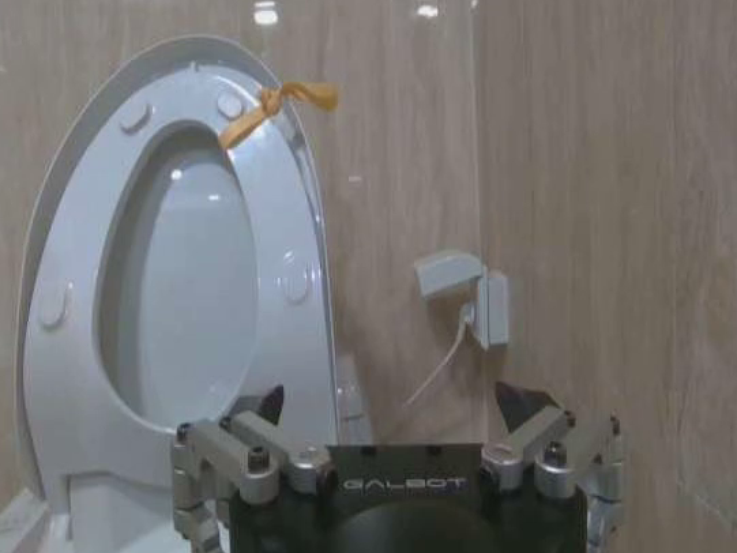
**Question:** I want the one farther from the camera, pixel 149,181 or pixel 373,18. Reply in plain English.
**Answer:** Pixel 373,18, it's more distant.

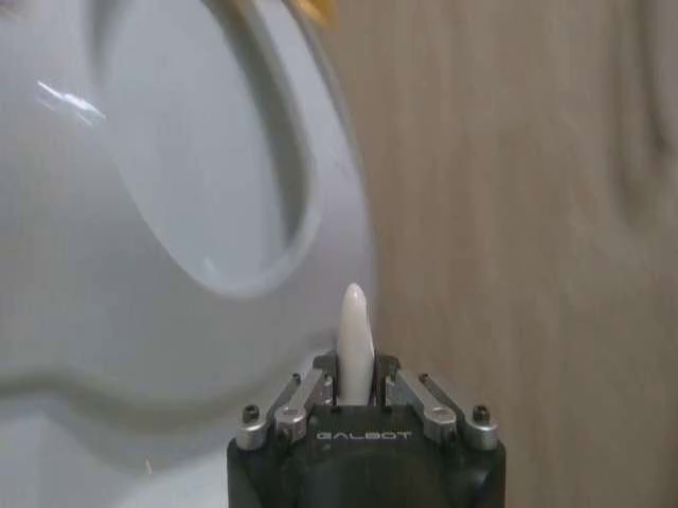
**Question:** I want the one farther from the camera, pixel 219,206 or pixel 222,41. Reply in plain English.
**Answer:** Pixel 222,41, it's more distant.

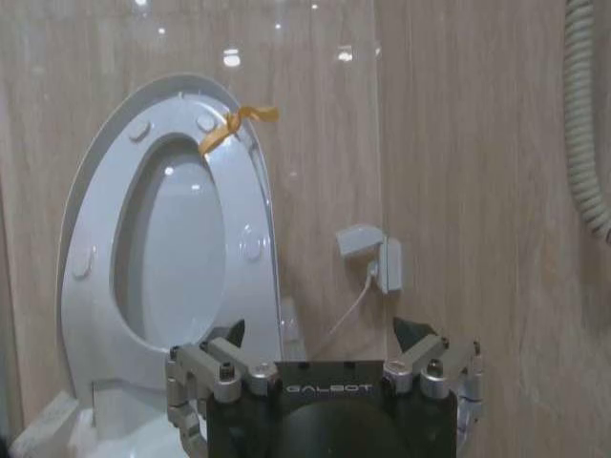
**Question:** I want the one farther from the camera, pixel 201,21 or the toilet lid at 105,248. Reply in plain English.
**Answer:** Pixel 201,21, it's more distant.

